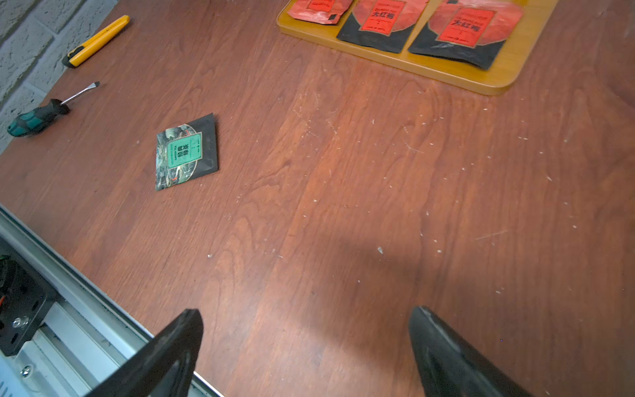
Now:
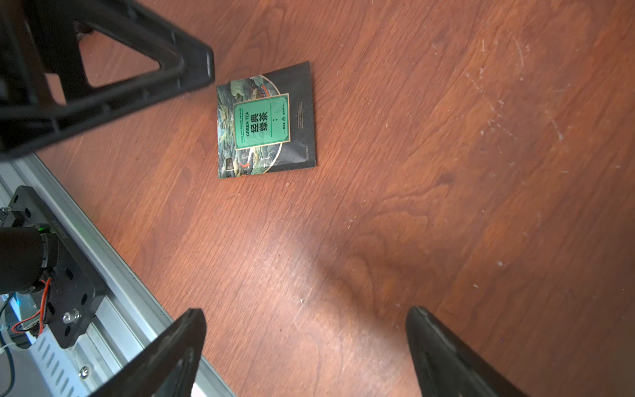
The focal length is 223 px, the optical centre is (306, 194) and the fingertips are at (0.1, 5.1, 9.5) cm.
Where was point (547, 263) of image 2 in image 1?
[335, 194]
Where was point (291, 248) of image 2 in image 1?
[202, 224]
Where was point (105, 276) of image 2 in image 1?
[57, 285]
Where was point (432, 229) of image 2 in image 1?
[281, 191]
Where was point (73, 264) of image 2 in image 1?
[28, 280]
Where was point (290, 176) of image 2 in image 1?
[203, 179]
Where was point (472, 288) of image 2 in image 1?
[303, 218]
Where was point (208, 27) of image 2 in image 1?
[155, 101]
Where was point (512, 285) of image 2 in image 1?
[321, 210]
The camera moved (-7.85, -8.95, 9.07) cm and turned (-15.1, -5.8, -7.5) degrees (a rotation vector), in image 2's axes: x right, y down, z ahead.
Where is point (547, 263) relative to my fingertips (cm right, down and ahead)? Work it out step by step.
Same point in image 1: (335, 194)
Lens distortion: small
Corrected for the turn = (335, 194) rotated by (15.1, 5.8, 7.5) degrees = (364, 139)
Shift in x = 364 - 547 = -183 px
Pixels from centre = 364 - 306 = 58 px
Depth = (focal length * move right - pixels from centre * move ahead) / shift = (223 * (-7.85) - 58 * 9.07) / (-183) = (-1750.55 - 526.06) / (-183) = -2276.61 / (-183) = 12.4 cm
Right of the camera: about 13.5 cm
Down from the camera: about 3.6 cm
From the fingertips = (right, down, depth) - fingertips = (13.5, 3.6, 12.4) - (0.1, 5.1, 9.5) = (13.4, -1.5, 2.9) cm
Would the fingertips close on that exact spot? no
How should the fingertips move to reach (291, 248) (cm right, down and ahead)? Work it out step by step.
Same point in image 1: (202, 224)
Lens distortion: small
Corrected for the turn = (202, 224) rotated by (15.1, 5.8, 7.5) degrees = (229, 153)
Shift in y = 153 - 248 = -95 px
Pixels from centre = 153 - 194 = -41 px
Depth = (focal length * move down - pixels from centre * move ahead) / shift = (223 * (-8.95) - (-41) * 9.07) / (-95) = (-1995.85 - (-371.87)) / (-95) = -1623.98 / (-95) = 17.1 cm
Right of the camera: about -1.2 cm
Down from the camera: about 3.8 cm
From the fingertips = (right, down, depth) - fingertips = (-1.2, 3.8, 17.1) - (0.1, 5.1, 9.5) = (-1.3, -1.3, 7.6) cm
Would the fingertips close on that exact spot? no
